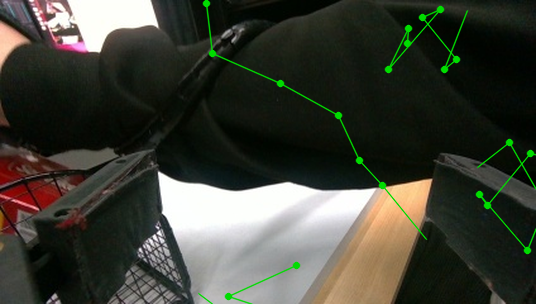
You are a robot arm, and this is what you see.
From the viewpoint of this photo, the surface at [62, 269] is 5.5 centimeters away.
